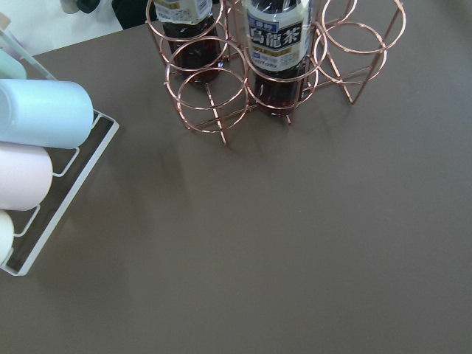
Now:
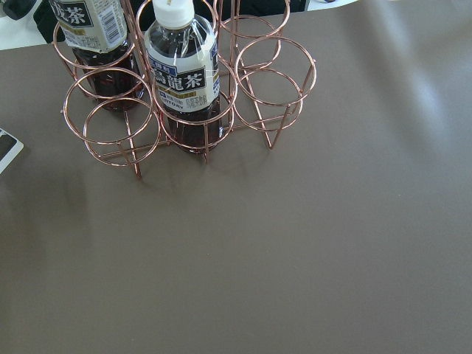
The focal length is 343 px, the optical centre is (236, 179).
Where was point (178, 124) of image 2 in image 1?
[267, 86]
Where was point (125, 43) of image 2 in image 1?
[211, 14]
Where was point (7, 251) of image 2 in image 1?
[119, 220]
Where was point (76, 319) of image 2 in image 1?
[188, 277]
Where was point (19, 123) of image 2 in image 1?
[112, 105]
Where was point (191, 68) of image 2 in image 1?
[291, 22]
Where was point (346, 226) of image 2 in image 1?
[438, 174]
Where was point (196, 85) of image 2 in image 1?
[293, 41]
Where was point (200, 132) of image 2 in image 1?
[288, 91]
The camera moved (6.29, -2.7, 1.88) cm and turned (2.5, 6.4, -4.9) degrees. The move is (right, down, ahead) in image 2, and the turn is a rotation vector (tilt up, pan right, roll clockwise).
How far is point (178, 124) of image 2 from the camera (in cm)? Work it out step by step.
Same point in image 1: (267, 86)
Lens distortion: small
Without the rotation = (267, 86) rotated by (-2.5, -6.4, 4.9) degrees = (236, 104)
Disparity in x = 236 - 178 = 58 px
Pixels from centre = 236 - 236 = 0 px
Depth = (focal length * move right - pixels from centre * move ahead) / disparity = (343 * 6.29 - 0 * 1.88) / 58 = (2157.47 - 0) / 58 = 2157.47 / 58 = 37.2 cm
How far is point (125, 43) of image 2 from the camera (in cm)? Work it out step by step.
Same point in image 1: (211, 14)
Lens distortion: small
Without the rotation = (211, 14) rotated by (-2.5, -6.4, 4.9) degrees = (186, 27)
Disparity in x = 186 - 125 = 61 px
Pixels from centre = 186 - 236 = -50 px
Depth = (focal length * move right - pixels from centre * move ahead) / disparity = (343 * 6.29 - (-50) * 1.88) / 61 = (2157.47 - (-94)) / 61 = 2251.47 / 61 = 36.9 cm
